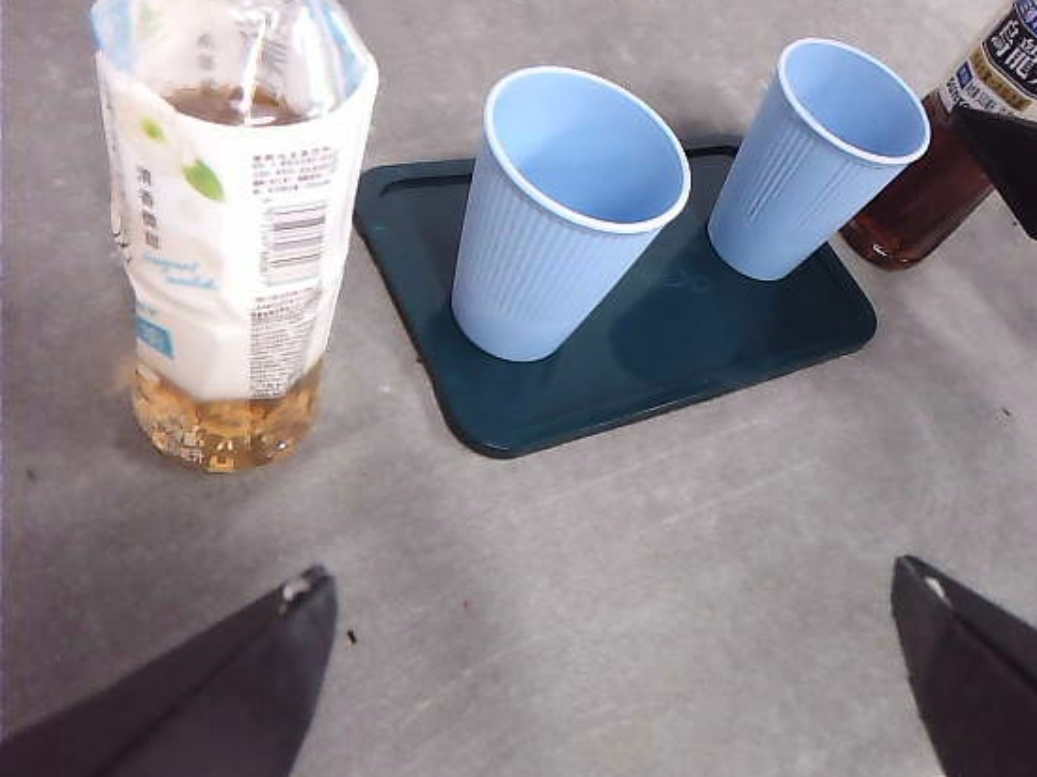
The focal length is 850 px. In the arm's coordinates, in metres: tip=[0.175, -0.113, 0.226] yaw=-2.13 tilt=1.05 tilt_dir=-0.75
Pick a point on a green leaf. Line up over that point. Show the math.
Green leaf: at (198, 174)
Where the gripper would land: below the image
Gap right in the image ~ -0.088 m
Gap up in the image ~ 0.107 m
Image right, in the arm's axes = (cos(yaw), sin(yaw)) = (cos(-2.13), sin(-2.13)) = (-0.531, -0.848)
Image up, in the arm's axes = (-sin(yaw), cos(yaw)) = (0.848, -0.531)
Move = gap right * image right + gap up * image up = -0.088 * (-0.531, -0.848) + 0.107 * (0.848, -0.531) = (0.137, 0.018) m
Target = tip + move = (0.175, -0.113) + (0.137, 0.018) = (0.312, -0.095) m
Distance to move = sqrt(0.137**2 + 0.018**2) = 0.138 m
Lined up already (within 0.02 m)? 0.138 >= 0.02, so no
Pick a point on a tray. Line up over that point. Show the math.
Tray: at (687, 332)
Where the gripper would land: below the image
Gap right in the image ~ 0.103 m
Gap up in the image ~ 0.239 m
Image right, in the arm's axes = (cos(yaw), sin(yaw)) = (cos(-2.13), sin(-2.13)) = (-0.531, -0.848)
Image up, in the arm's axes = (-sin(yaw), cos(yaw)) = (0.848, -0.531)
Move = gap right * image right + gap up * image up = 0.103 * (-0.531, -0.848) + 0.239 * (0.848, -0.531) = (0.148, -0.214) m
Target = tip + move = (0.175, -0.113) + (0.148, -0.214) = (0.323, -0.327) m
Distance to move = sqrt(0.148**2 + (-0.214)**2) = 0.260 m
Lined up already (within 0.02 m)? 0.260 >= 0.02, so no
